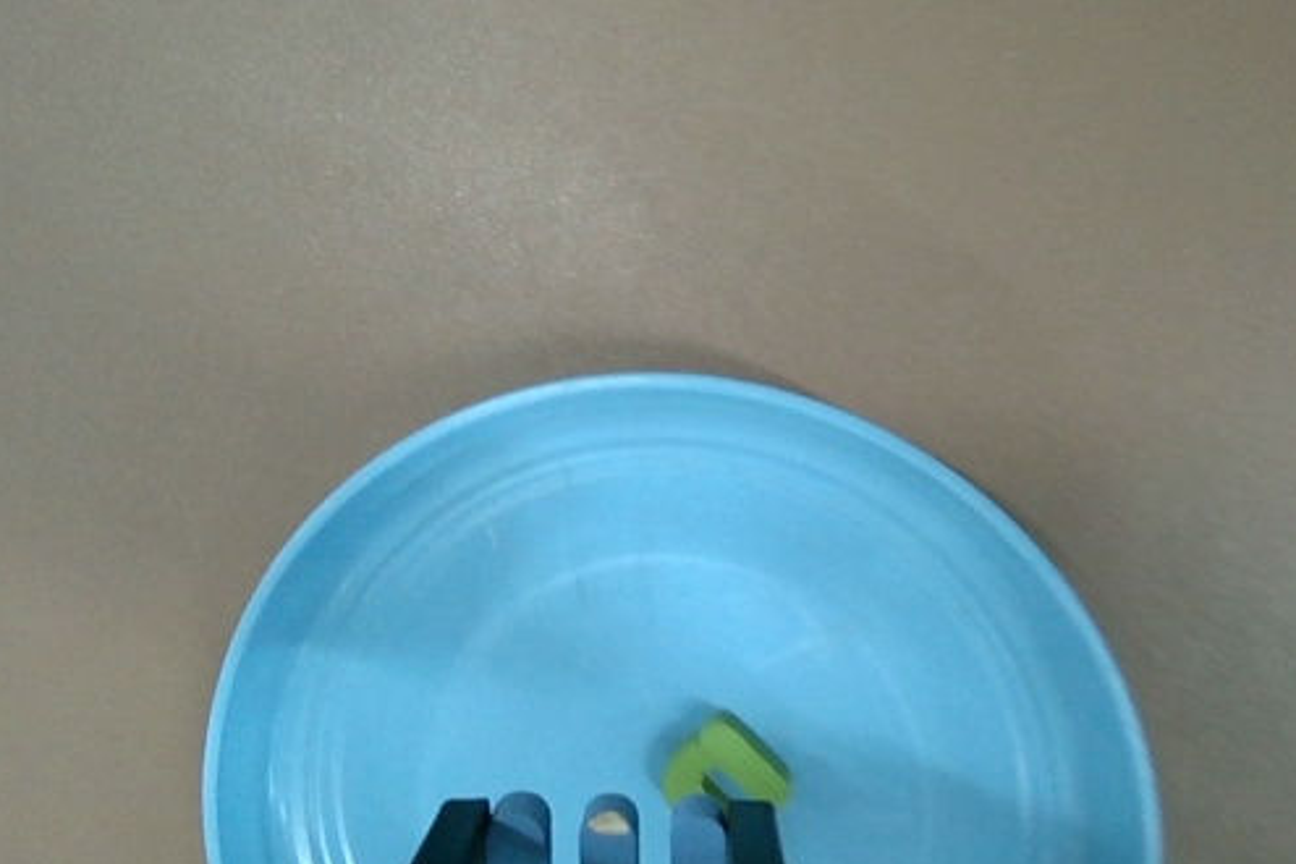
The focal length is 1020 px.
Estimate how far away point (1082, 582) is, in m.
0.216
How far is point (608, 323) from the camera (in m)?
0.221
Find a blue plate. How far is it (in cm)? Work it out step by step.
Pixel: (587, 564)
Edge pixels: (230, 657), (1129, 705)
Size in the image = √((1129 − 230)² + (705 − 657)²) = 900 px
Physical size ≈ 18.3 cm
Distance = focal length × physical size ÷ size in the image = 1020 × 18.3 ÷ 900 = 20.7 cm
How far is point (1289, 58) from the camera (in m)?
0.197
